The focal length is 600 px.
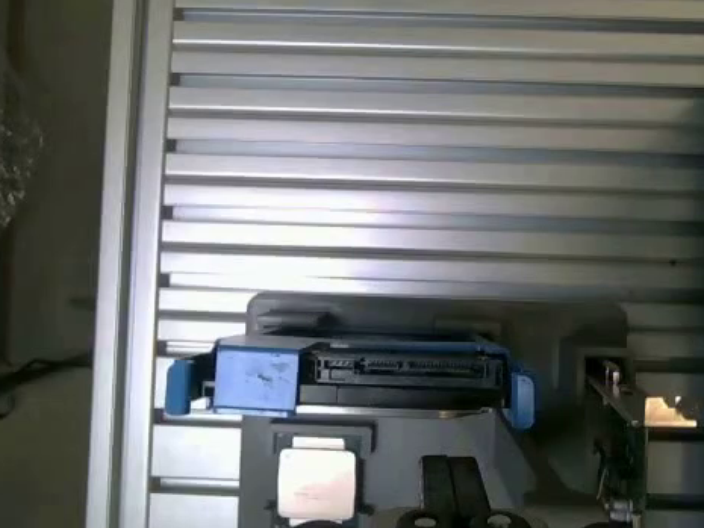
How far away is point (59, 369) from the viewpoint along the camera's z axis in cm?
120.1

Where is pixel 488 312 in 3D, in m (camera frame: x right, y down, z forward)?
(0.077, 0.027, 0.334)

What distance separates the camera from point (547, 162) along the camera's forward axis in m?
0.336

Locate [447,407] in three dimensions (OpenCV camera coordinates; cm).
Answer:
(3.0, 4.5, 18.6)

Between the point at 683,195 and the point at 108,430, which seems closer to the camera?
the point at 683,195

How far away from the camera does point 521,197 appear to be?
33.8 centimetres

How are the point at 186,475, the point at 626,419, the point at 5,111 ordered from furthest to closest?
1. the point at 5,111
2. the point at 186,475
3. the point at 626,419

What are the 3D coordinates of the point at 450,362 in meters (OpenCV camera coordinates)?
(0.031, 0.031, 0.188)

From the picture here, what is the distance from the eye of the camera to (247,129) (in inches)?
13.93

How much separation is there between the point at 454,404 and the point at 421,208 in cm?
17.5

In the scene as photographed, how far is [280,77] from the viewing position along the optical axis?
355 mm

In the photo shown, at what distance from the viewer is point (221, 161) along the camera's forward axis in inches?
13.98

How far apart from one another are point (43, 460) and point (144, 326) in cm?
103.2

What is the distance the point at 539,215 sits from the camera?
33.7 cm

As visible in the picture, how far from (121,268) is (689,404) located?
0.335 meters

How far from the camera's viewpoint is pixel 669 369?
1.076 ft

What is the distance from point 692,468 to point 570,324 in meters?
0.108

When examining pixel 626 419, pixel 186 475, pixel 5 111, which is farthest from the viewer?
pixel 5 111

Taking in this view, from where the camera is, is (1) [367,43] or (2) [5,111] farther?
(2) [5,111]

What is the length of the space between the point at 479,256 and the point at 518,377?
0.562 feet

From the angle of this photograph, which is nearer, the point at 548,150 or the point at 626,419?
the point at 626,419

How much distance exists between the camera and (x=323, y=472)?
0.325m

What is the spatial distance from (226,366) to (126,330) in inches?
7.67
